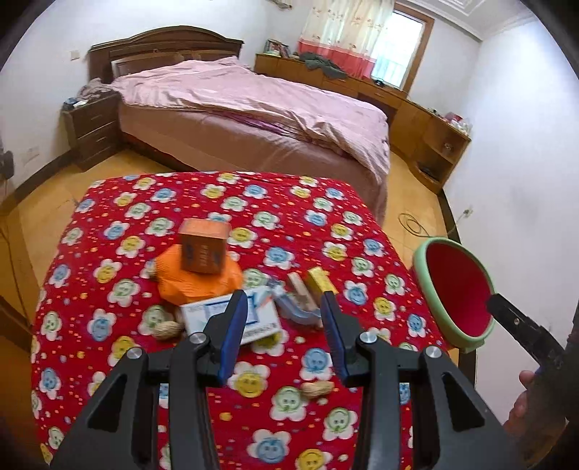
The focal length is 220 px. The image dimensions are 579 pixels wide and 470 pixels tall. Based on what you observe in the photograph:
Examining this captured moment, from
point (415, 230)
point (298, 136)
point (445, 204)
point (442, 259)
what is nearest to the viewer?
point (442, 259)

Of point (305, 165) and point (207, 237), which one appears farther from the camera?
point (305, 165)

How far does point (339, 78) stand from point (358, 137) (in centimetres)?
248.5

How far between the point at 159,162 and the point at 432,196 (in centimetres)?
261.2

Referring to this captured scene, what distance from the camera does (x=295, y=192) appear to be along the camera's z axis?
0.411 meters

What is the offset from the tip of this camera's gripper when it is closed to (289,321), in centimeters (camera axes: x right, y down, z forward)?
(0.3, 5.6, 10.5)

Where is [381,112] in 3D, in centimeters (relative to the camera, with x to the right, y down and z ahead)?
(87.5, -117.1, 168.9)

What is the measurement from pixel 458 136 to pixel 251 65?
3.084 meters

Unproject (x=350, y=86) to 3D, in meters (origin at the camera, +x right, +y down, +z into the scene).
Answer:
(0.874, -2.103, 2.459)

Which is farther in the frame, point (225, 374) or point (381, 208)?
point (381, 208)

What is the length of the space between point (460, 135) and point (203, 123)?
7.989 feet

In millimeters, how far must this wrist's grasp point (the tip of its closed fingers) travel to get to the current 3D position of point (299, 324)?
122

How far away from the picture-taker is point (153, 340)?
18.2 cm

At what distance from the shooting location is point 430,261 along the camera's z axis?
16.81 inches

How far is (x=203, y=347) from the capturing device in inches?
2.78

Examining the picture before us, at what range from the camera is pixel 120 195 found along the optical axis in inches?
12.02

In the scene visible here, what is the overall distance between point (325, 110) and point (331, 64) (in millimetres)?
2174

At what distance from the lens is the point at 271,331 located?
206mm

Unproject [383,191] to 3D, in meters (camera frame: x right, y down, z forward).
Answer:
(0.407, -0.200, 0.861)

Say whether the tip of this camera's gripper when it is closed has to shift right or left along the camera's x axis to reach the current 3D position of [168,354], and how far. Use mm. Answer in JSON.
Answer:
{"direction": "left", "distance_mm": 46}

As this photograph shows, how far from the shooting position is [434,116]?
1.922 metres

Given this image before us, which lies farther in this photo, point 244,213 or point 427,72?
point 427,72

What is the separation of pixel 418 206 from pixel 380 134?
3.012ft

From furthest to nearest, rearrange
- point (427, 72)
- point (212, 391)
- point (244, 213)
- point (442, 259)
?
point (427, 72)
point (442, 259)
point (244, 213)
point (212, 391)

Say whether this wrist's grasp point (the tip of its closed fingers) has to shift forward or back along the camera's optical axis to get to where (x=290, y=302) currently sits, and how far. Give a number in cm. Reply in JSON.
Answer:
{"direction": "forward", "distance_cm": 11.2}

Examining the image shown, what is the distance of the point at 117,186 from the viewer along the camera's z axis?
1.038ft

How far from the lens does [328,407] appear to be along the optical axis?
174mm
